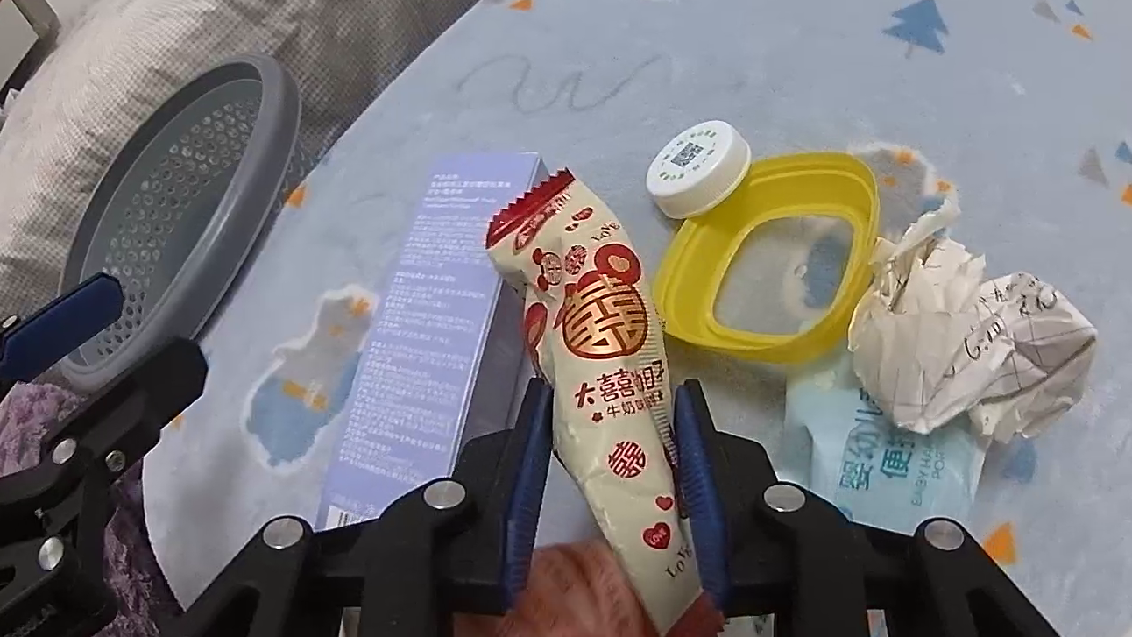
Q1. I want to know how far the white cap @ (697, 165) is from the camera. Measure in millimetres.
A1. around 181mm

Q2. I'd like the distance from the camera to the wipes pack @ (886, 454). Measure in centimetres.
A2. around 11.3cm

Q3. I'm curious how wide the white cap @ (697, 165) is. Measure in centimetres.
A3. around 3.8cm

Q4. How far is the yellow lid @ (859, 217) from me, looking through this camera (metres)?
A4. around 0.144m

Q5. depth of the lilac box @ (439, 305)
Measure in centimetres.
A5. around 16.3cm

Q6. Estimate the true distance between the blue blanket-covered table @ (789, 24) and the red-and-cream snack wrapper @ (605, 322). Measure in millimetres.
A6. around 206mm

